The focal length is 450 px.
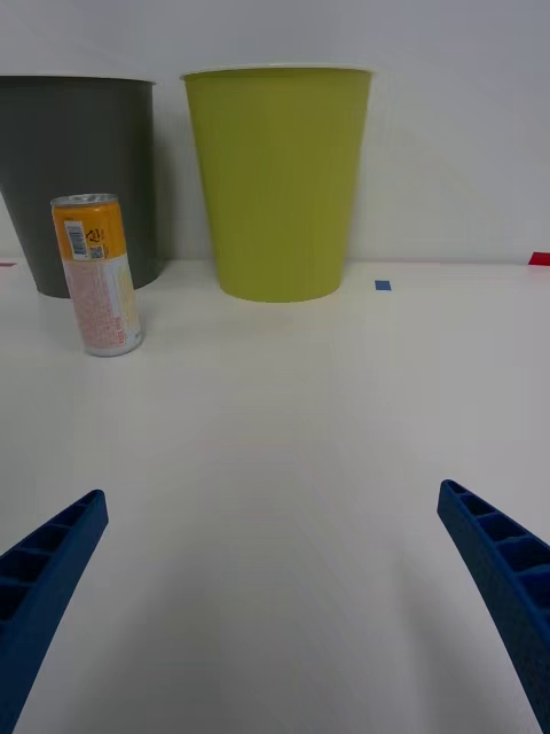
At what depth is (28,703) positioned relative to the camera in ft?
0.556

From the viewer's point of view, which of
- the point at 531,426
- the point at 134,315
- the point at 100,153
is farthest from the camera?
the point at 100,153

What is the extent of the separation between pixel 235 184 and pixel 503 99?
14.21 inches

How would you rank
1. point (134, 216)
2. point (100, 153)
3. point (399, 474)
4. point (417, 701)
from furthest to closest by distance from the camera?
point (134, 216), point (100, 153), point (399, 474), point (417, 701)

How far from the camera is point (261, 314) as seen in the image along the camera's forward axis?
490mm

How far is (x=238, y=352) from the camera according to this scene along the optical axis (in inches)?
16.33

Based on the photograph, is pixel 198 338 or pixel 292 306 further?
pixel 292 306

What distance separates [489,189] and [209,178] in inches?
14.99

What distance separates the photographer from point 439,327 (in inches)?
18.05

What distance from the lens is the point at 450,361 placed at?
15.56 inches

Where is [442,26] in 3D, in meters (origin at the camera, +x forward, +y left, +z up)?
(0.513, -0.195, 0.393)

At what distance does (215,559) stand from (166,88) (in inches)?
22.71

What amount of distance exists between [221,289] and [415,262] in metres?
0.296

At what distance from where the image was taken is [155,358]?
0.407 meters

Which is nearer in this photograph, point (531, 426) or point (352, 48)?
point (531, 426)

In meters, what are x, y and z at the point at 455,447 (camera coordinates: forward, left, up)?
(0.294, -0.120, -0.052)

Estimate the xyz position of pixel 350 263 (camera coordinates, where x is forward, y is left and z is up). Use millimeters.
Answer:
(659, -112, 154)

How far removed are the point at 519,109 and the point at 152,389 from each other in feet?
1.826

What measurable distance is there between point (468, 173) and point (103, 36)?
1.610 ft

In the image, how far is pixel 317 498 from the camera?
0.257 meters

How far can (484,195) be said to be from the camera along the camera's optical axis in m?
0.604

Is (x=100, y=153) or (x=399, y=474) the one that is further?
(x=100, y=153)

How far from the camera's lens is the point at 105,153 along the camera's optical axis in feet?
1.555
